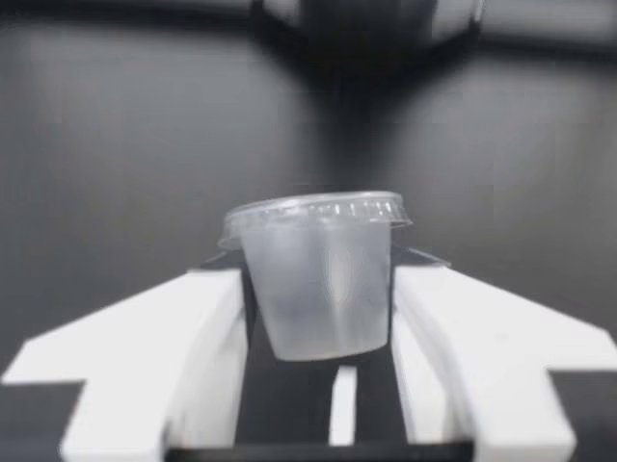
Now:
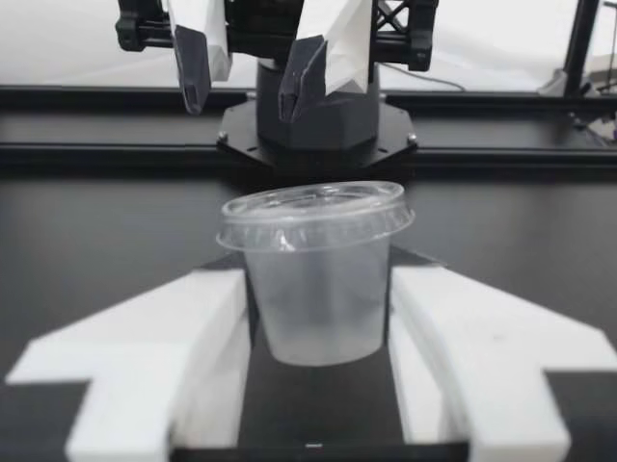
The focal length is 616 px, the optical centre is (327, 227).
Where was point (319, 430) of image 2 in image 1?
[351, 360]
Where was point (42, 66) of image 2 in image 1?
out of view
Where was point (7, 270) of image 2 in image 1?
[9, 144]
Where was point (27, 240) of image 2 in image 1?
[33, 111]
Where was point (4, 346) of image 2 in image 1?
[3, 230]
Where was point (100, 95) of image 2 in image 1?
out of view
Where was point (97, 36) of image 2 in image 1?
out of view
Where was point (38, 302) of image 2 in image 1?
[42, 184]
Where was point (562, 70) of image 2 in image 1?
out of view
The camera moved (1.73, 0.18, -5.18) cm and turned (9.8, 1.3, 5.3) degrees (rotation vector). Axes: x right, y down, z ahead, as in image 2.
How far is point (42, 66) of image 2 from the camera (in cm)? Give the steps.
Same point in image 1: out of view, so can't triangulate
Estimated depth ~ 79.9 cm
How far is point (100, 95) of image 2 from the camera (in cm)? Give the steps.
Same point in image 1: out of view, so can't triangulate
Estimated depth ~ 72.4 cm
